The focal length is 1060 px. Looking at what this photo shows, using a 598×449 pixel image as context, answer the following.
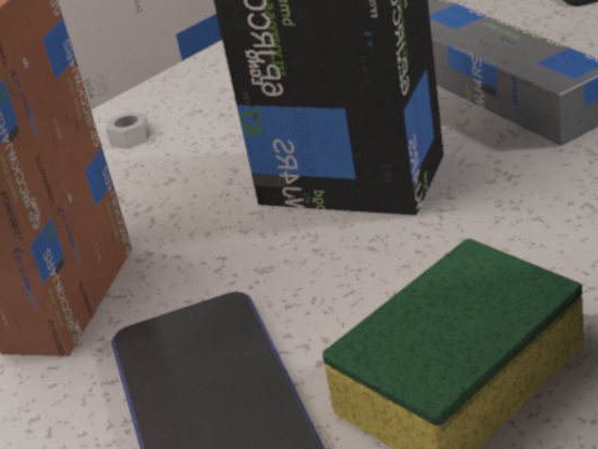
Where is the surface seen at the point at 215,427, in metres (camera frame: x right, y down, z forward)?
(-0.037, 0.089, 0.472)

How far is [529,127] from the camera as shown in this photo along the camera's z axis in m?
0.650

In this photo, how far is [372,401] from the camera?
1.457 ft

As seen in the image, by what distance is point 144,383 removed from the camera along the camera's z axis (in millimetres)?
503

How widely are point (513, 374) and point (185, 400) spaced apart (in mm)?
150

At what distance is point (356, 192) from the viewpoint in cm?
60.0

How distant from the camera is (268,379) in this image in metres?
0.491

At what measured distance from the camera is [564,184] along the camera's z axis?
0.597 meters

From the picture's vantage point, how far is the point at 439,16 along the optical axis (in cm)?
73.0

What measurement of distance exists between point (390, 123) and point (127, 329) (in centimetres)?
17.4

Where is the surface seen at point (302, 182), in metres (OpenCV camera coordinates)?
(0.002, -0.024, 0.609)

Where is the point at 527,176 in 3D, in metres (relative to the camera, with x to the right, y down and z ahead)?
(0.133, -0.028, 0.610)

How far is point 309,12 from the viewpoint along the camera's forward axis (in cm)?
54.3

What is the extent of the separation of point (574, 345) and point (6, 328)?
27.8 centimetres

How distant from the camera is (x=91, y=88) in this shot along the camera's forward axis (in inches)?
44.67
